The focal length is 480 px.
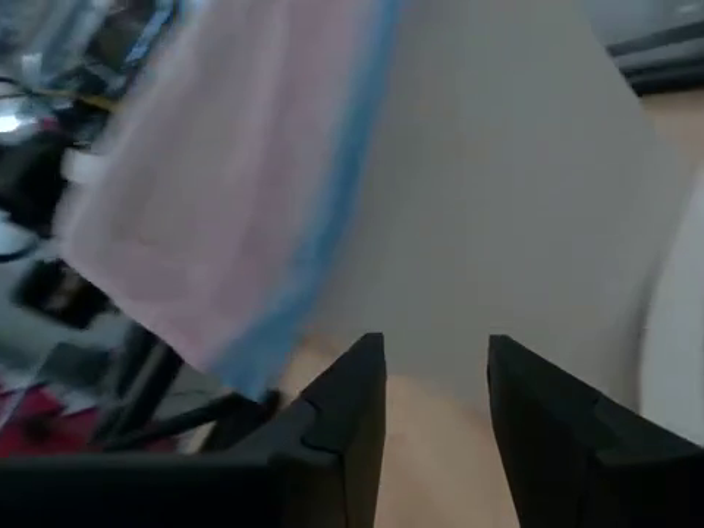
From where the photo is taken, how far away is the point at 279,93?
158mm

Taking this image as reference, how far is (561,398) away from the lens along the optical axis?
6.9 centimetres

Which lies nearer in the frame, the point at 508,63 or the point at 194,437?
the point at 508,63

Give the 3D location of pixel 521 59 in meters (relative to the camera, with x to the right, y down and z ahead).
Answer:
(0.071, -0.086, 0.194)

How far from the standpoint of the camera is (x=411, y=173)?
18.7cm

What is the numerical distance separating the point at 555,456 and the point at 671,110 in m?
0.39

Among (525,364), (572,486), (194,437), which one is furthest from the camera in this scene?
(194,437)

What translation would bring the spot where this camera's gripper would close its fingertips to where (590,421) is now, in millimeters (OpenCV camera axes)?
(13, 2, -46)

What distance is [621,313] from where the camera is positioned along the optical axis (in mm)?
254

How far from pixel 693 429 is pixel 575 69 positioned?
0.17 metres

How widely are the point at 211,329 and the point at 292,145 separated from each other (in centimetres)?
7.5

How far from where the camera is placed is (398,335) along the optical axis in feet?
0.67

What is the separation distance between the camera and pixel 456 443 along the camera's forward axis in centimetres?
36.3

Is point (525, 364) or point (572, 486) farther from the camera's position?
point (525, 364)

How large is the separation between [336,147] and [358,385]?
0.349ft

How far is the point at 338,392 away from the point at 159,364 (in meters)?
1.22

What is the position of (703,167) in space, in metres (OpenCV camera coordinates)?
(0.238, -0.065, 0.304)

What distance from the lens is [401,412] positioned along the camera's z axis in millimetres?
436

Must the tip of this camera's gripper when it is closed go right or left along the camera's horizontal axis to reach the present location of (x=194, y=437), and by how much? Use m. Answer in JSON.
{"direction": "left", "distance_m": 0.265}

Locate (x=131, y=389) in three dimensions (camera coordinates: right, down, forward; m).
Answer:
(-0.534, 0.305, 1.196)

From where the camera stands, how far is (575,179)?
0.721ft

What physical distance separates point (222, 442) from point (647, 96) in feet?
2.15

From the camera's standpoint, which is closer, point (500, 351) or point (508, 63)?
point (500, 351)

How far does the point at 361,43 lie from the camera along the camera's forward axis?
0.15m

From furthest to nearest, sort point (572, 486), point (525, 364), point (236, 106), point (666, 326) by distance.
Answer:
1. point (666, 326)
2. point (236, 106)
3. point (525, 364)
4. point (572, 486)

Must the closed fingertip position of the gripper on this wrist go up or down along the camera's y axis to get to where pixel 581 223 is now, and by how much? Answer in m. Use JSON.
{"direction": "up", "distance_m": 0.039}

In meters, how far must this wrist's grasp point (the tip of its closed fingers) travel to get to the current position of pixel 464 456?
0.28
